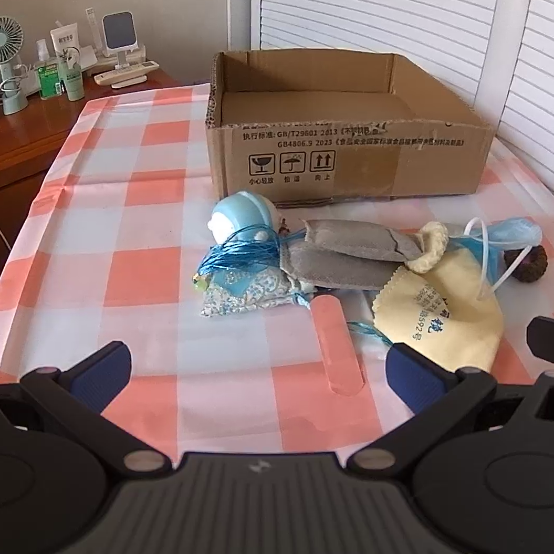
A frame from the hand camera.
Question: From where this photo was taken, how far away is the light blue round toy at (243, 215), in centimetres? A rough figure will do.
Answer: 27 cm.

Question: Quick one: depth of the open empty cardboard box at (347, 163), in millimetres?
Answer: 308 mm.

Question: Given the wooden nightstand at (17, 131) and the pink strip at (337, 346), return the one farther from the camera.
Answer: The wooden nightstand.

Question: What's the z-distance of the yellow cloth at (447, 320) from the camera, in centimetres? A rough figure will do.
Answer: 21 cm.

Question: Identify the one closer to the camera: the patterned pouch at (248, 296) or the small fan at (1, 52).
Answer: The patterned pouch.

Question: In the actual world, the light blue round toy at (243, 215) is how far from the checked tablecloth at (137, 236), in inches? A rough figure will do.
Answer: 4 in.

